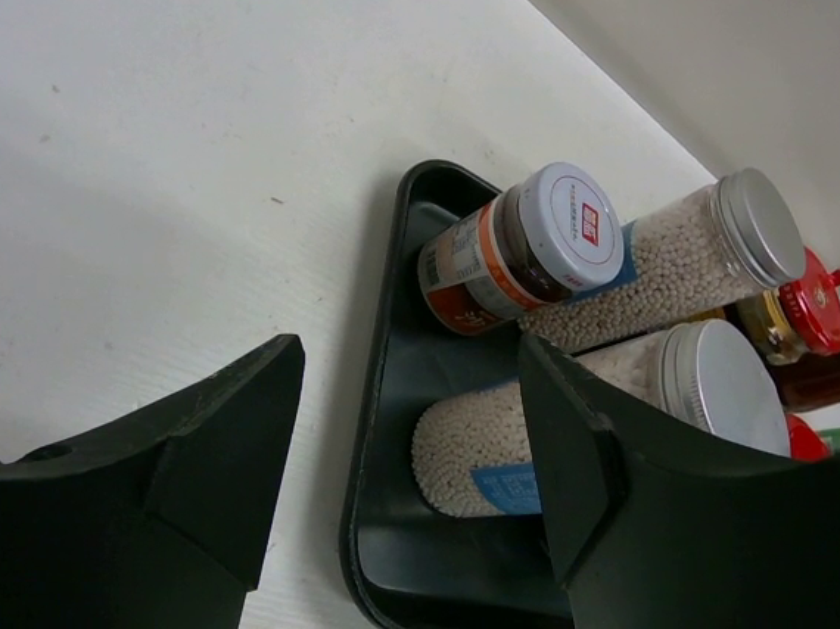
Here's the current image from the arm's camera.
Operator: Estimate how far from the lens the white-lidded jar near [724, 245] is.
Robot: roughly 26.0 centimeters
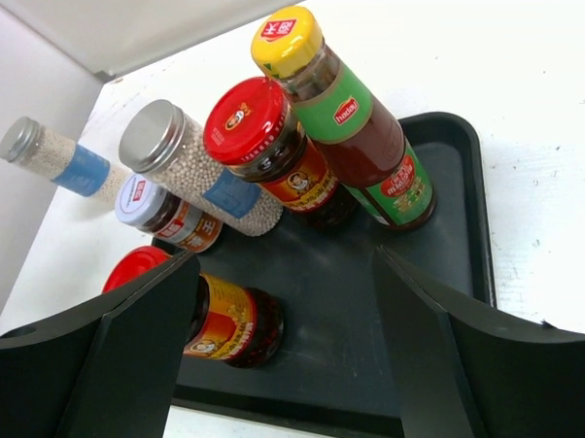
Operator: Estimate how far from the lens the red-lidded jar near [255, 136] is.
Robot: roughly 23.5 centimeters
